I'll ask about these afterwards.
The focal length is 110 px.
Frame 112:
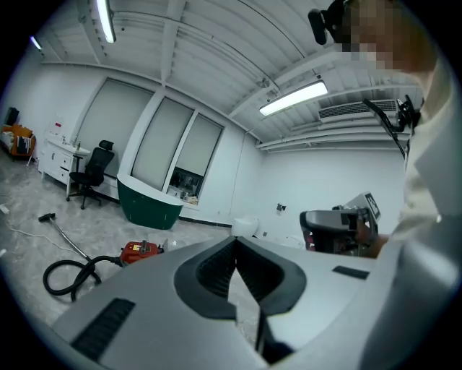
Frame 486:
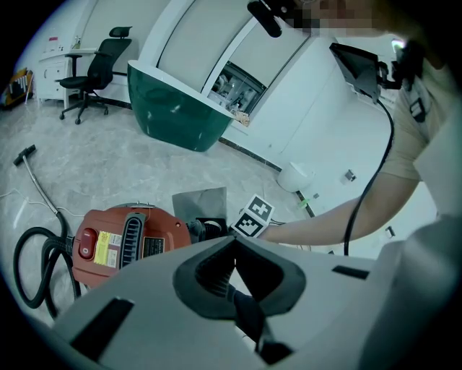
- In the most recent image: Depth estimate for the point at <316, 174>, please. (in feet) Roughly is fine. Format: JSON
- {"value_ft": 6}
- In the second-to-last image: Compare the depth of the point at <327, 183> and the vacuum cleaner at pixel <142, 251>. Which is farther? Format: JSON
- {"value": "point at <327, 183>"}
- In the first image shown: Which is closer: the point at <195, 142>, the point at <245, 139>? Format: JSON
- {"value": "point at <195, 142>"}
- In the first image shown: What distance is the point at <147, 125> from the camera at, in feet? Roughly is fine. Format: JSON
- {"value_ft": 6}
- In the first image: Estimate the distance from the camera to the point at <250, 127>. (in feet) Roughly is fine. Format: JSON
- {"value_ft": 9}
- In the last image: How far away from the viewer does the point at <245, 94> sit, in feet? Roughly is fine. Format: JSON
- {"value_ft": 5}
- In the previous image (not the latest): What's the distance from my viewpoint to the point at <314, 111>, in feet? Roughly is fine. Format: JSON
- {"value_ft": 5}
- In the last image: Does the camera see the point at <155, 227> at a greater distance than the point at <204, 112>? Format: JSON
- {"value": false}
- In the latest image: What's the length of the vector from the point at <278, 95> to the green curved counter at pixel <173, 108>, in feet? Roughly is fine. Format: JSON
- {"value_ft": 5}
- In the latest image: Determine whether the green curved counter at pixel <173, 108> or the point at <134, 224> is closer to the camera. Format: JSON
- {"value": "point at <134, 224>"}
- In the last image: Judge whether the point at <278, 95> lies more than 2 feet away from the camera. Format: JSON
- {"value": true}
